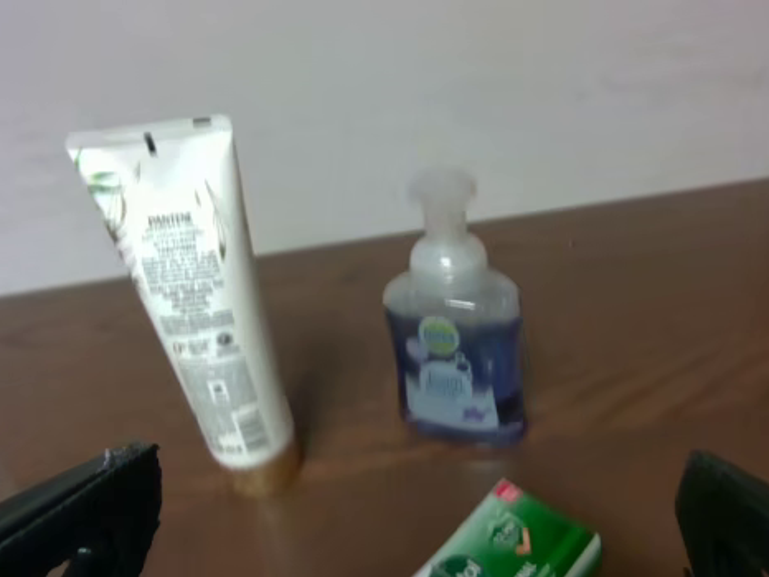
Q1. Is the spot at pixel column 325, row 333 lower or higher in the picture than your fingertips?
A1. higher

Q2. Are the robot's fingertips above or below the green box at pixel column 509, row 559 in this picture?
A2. above

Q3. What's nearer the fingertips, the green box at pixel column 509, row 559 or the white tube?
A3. green box

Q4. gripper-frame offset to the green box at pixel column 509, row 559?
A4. 1.5 inches to the right; 4.6 inches down; 3.2 inches forward

